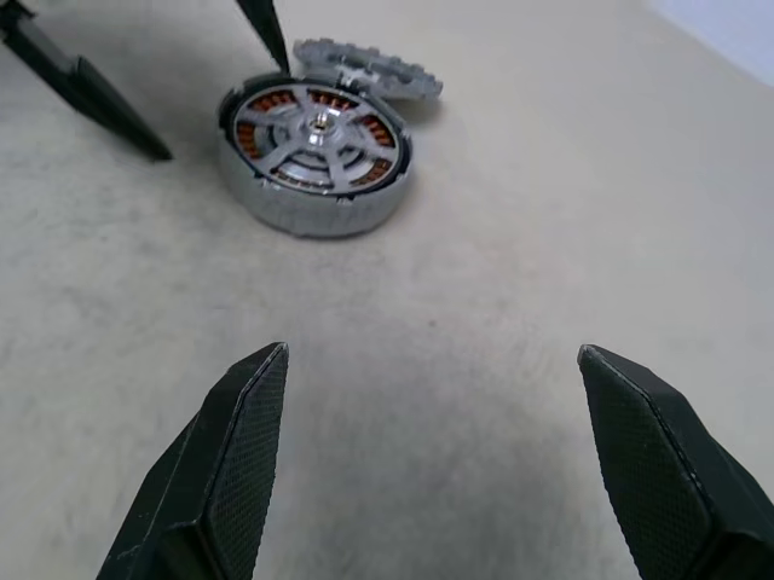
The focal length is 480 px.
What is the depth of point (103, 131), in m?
0.218
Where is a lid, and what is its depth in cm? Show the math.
Position in the image: (368, 59)
Edge pixels: (294, 46), (440, 93)
Span in the image = √((440 − 294)² + (93 − 46)²) = 153 px
Physical span ≈ 8.8 cm
Depth = focal length × physical span / span in the image = 480 × 8.8 / 153 = 27.6 cm
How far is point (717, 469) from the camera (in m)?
0.066
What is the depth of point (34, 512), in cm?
12.6
